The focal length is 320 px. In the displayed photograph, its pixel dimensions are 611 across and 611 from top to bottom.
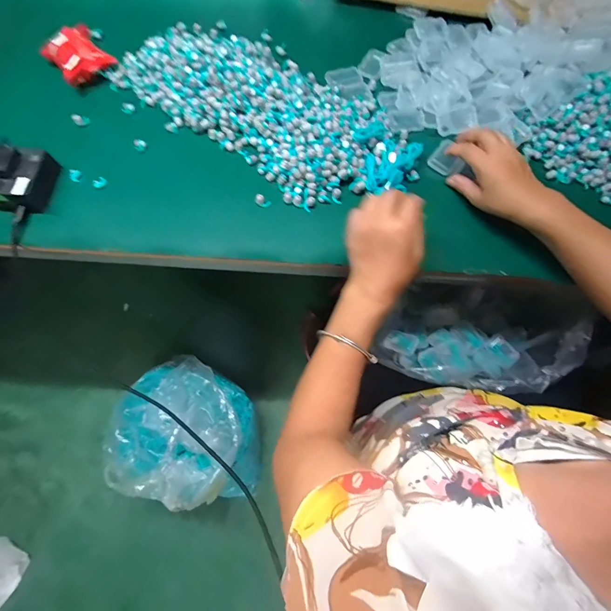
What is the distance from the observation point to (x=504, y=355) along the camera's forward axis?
21.79 inches

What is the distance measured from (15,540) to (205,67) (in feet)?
4.213

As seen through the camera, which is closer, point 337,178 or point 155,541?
point 337,178

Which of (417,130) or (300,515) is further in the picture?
(417,130)

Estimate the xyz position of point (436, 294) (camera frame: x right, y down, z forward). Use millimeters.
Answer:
(239, -20, 579)

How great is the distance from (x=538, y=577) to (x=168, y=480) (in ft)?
2.118

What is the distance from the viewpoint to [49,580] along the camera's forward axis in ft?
2.933

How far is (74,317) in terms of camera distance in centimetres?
115.5

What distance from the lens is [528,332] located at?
1.852ft

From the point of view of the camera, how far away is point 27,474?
959 millimetres

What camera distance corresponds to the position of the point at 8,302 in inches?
42.18

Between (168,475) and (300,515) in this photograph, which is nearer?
(300,515)

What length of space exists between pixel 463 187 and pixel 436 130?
109mm

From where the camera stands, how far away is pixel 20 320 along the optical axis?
110.1cm

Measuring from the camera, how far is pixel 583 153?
443 mm

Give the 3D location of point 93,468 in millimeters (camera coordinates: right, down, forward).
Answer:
(-632, 486, 943)

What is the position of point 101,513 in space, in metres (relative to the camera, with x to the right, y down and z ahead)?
(-0.600, 0.614, 0.930)

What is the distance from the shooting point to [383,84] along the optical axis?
496mm

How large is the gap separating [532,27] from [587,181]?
0.808 ft

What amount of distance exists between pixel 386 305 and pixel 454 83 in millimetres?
384

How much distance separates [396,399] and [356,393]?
0.155m

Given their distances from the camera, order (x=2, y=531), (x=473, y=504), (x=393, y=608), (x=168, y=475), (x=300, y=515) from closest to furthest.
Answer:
1. (x=393, y=608)
2. (x=473, y=504)
3. (x=300, y=515)
4. (x=168, y=475)
5. (x=2, y=531)

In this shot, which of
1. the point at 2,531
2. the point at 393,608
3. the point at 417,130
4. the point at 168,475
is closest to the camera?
the point at 393,608
